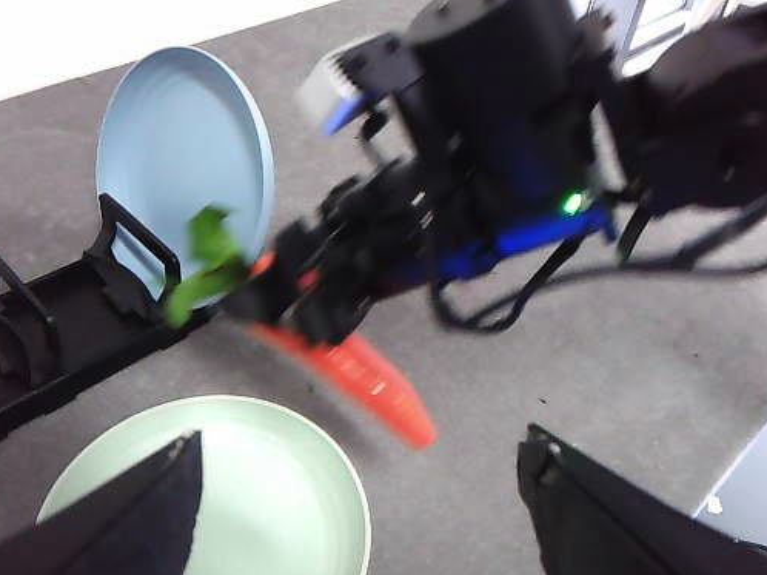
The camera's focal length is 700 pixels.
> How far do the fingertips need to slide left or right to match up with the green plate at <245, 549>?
I'd say 7.4 centimeters left.
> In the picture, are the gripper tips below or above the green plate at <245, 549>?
The gripper tips appear above the green plate at <245, 549> in the picture.
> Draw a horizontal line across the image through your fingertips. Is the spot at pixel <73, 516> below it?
Yes.
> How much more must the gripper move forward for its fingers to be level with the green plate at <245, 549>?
That'd be 24.3 centimeters.
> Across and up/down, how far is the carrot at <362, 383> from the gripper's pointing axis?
The gripper should go 0.1 centimeters left and 13.9 centimeters down.
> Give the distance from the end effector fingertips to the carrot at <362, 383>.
Around 33.8 centimeters to the carrot at <362, 383>.
